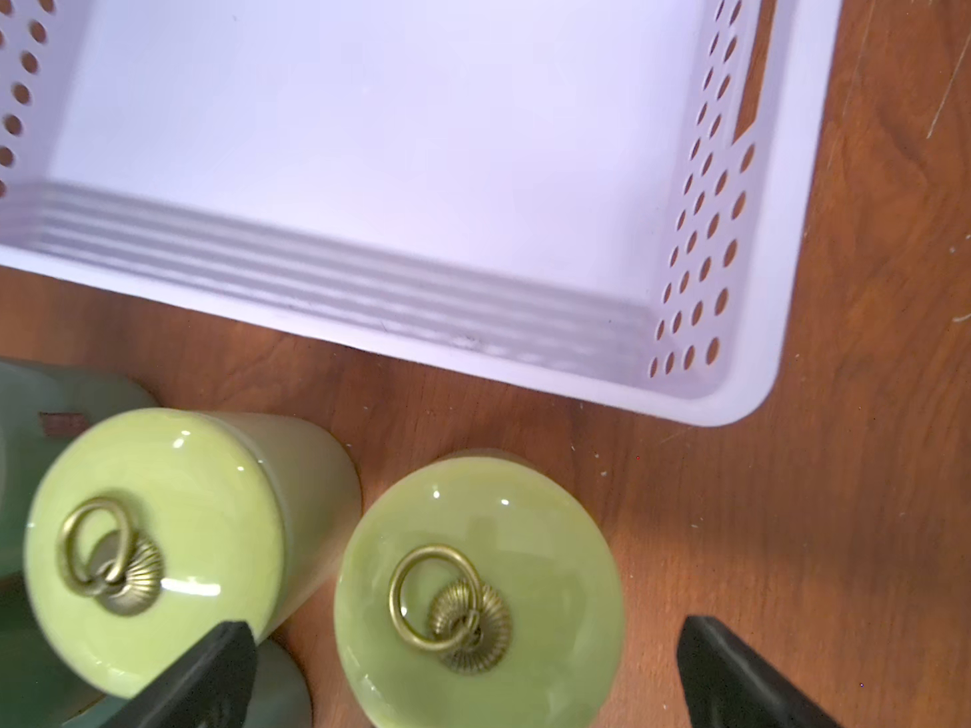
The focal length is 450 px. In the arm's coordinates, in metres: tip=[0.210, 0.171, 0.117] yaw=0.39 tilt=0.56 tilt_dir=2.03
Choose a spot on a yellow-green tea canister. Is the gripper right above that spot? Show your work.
Yellow-green tea canister: at (514, 527)
Where the gripper would land: (477, 623)
Gap right in the picture ≈ 0.009 m
Gap up in the picture ≈ 0.020 m
Picture right, in the arm's axes = (cos(yaw), sin(yaw)) = (cos(0.39), sin(0.39)) = (0.925, 0.380)
Picture up, in the arm's axes = (-sin(yaw), cos(yaw)) = (-0.380, 0.925)
Move = gap right × picture right + gap up × picture up = 0.009 × (0.925, 0.380) + 0.020 × (-0.380, 0.925) = (0.001, 0.022) m
Goal = tip + move = (0.210, 0.171) + (0.001, 0.022) = (0.211, 0.193) m
Distance to move = √(0.001² + 0.022²) = 0.022 m
Lined up (within 0.02 m)? 0.022 ≥ 0.02, so no
